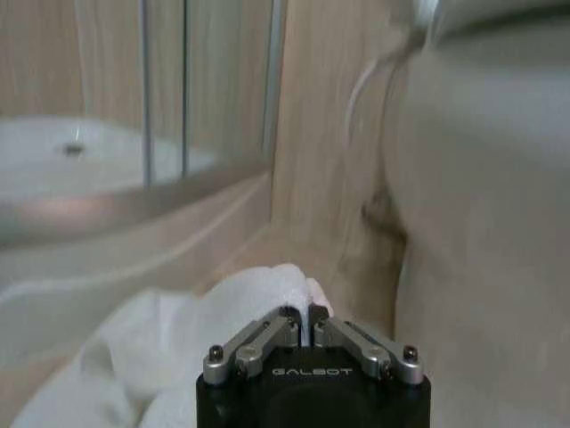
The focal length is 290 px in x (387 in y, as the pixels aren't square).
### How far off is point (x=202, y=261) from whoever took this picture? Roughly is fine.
67 centimeters.

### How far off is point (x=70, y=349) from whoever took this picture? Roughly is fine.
45 centimeters.

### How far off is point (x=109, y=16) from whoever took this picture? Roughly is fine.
101 centimeters.

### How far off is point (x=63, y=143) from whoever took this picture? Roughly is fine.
100 centimeters.

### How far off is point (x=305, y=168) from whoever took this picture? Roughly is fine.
89 centimeters.

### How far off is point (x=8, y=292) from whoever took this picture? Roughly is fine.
42 centimeters.

